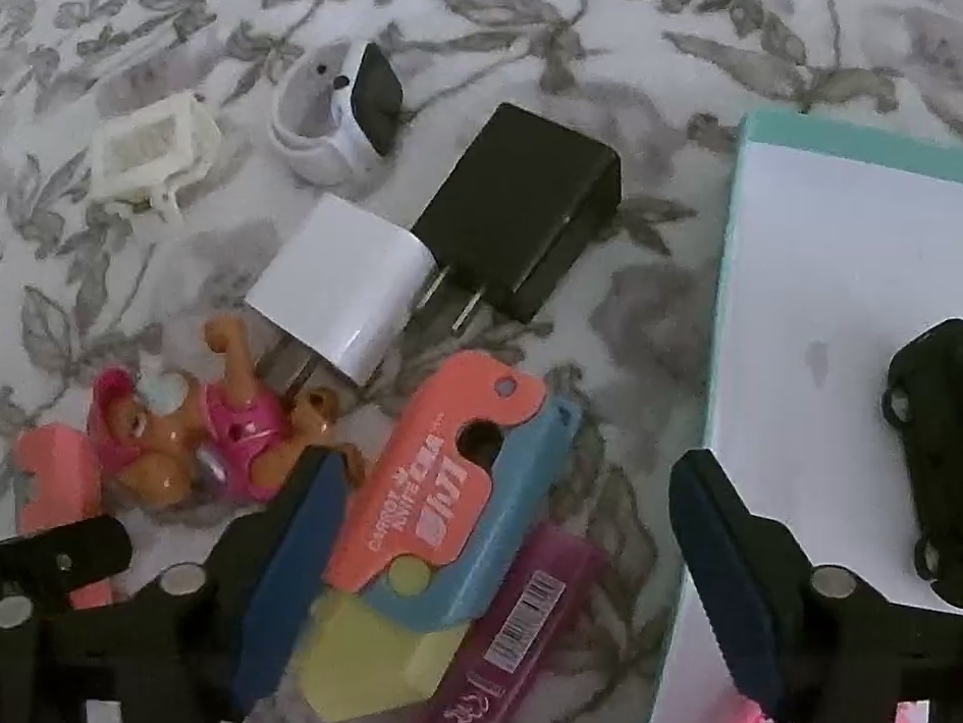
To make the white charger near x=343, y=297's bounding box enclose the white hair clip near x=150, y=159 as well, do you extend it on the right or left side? left
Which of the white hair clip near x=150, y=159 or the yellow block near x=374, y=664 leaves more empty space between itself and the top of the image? the yellow block
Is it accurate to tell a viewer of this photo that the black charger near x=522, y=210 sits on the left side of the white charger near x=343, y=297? no
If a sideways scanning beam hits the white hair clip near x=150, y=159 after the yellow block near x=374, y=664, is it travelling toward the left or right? left
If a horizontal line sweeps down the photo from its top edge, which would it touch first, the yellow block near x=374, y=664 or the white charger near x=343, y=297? the white charger
